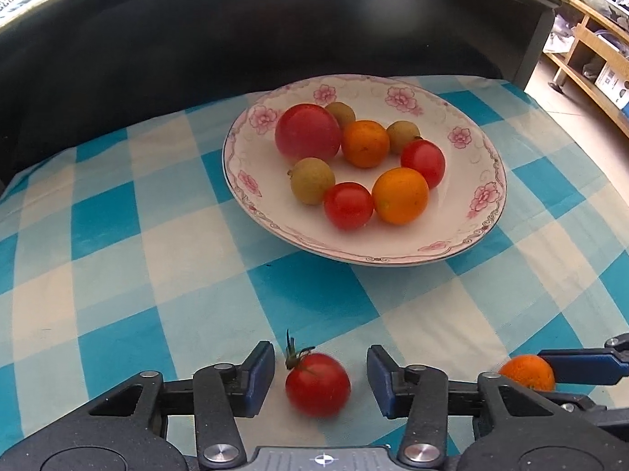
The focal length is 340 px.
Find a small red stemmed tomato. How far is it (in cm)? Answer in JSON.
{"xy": [317, 383], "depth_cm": 13.3}
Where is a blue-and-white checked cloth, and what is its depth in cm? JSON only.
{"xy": [143, 258], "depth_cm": 18.5}
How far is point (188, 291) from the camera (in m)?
0.177
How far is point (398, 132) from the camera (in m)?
0.211
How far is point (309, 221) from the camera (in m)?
0.192
